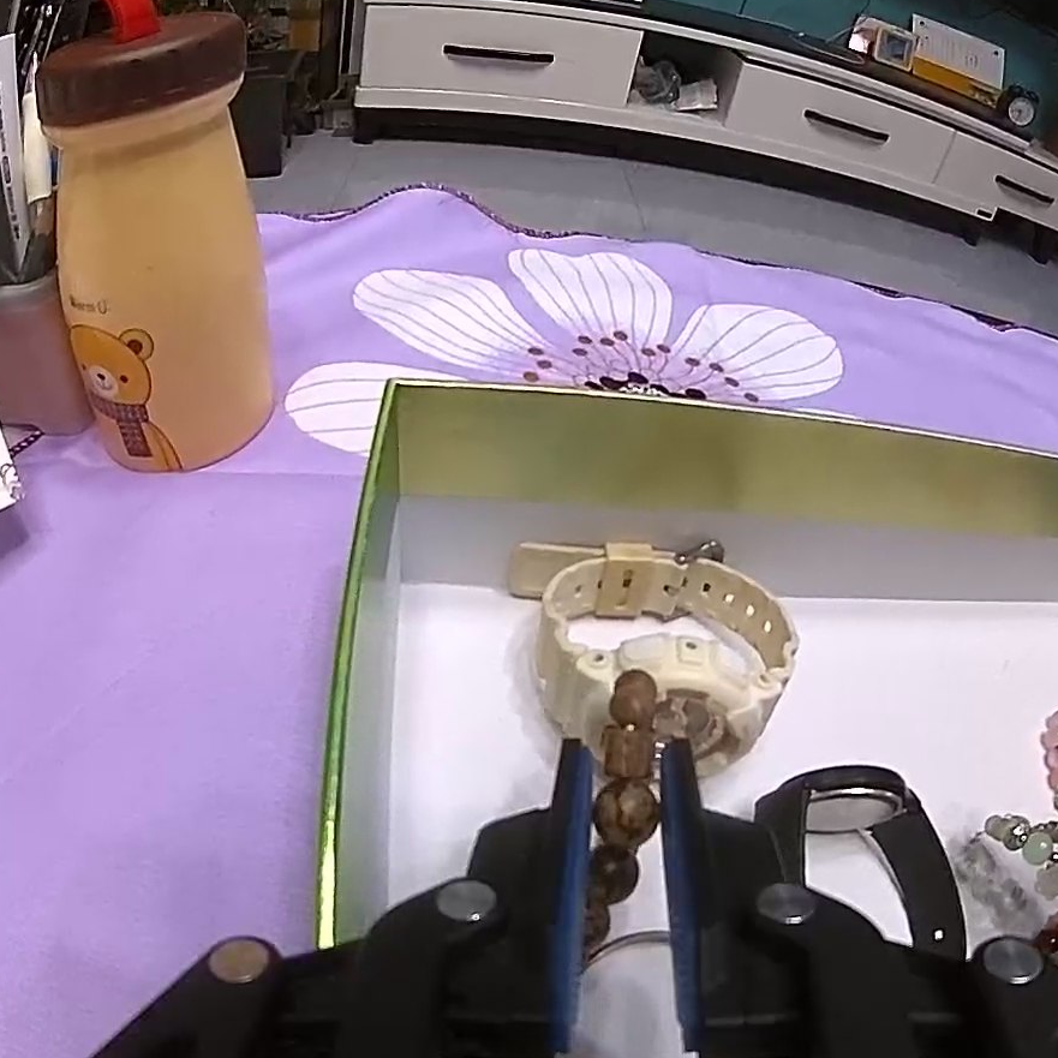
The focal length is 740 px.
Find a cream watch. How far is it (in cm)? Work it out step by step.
Location: (717, 701)
Edges: (541, 623), (784, 685)
Span in the image = √((784 - 541)² + (685 - 623)²) = 251 px
Real span ≈ 5.9 cm
Distance from the camera = focal length · real span / span in the image = 740 · 5.9 / 251 = 17.4 cm
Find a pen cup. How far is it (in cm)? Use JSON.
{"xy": [17, 328], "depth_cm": 17.0}
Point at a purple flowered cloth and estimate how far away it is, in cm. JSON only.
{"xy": [43, 772], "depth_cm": 14.3}
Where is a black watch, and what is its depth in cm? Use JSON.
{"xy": [850, 799], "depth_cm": 16.5}
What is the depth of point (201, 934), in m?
0.134
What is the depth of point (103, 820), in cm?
14.2
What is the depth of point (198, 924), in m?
0.135
